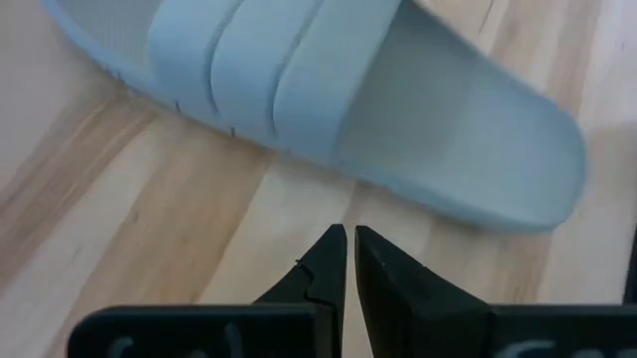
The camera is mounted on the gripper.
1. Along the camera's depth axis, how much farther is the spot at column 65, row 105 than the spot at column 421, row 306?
The gap is 103 millimetres.
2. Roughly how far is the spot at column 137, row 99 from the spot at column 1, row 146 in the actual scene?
It's about 62 millimetres.
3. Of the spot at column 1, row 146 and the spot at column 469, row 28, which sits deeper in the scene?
My answer is the spot at column 469, row 28.
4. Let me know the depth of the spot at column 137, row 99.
170 millimetres, roughly.
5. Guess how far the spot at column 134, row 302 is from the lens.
Maybe 159 millimetres.
